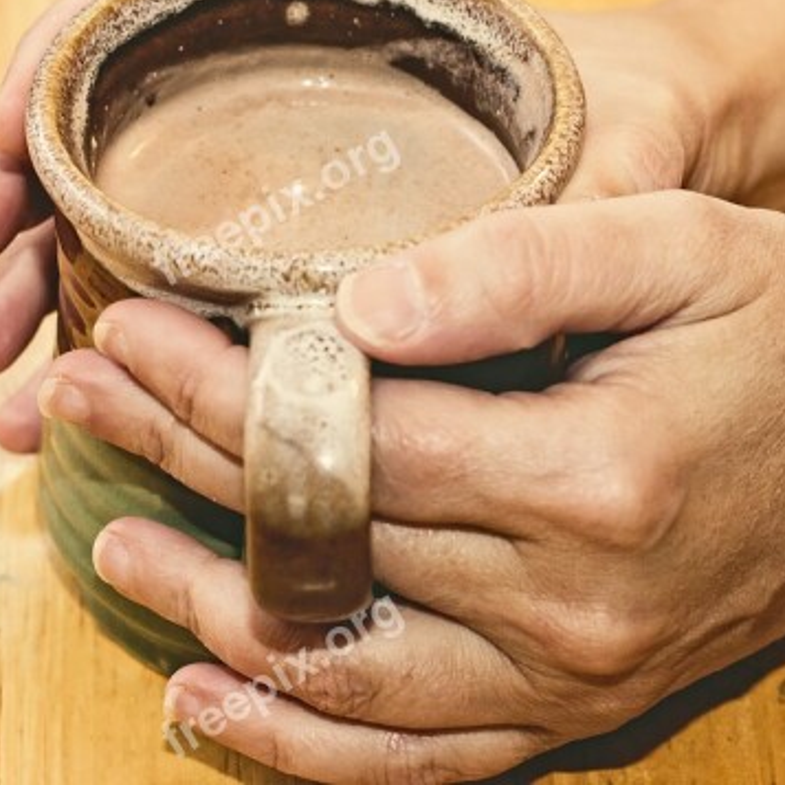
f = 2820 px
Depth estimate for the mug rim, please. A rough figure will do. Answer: 41 cm
